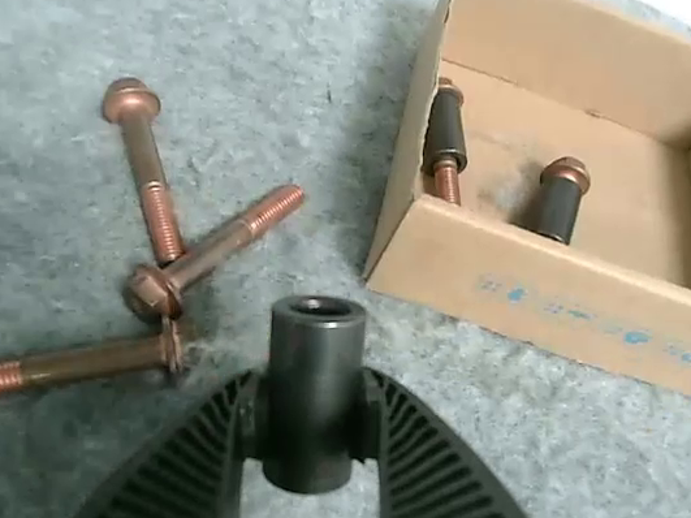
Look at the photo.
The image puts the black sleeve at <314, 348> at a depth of 11.0 centimetres.
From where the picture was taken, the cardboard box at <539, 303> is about 19.3 centimetres away.
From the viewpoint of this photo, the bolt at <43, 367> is 16.0 centimetres away.
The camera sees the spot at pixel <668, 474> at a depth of 20.2 centimetres.
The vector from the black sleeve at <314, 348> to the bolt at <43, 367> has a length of 9.2 centimetres.
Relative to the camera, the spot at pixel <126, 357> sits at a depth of 16.6 centimetres.
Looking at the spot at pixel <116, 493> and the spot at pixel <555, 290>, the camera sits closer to the spot at pixel <116, 493>.
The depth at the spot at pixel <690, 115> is 29.0 centimetres.
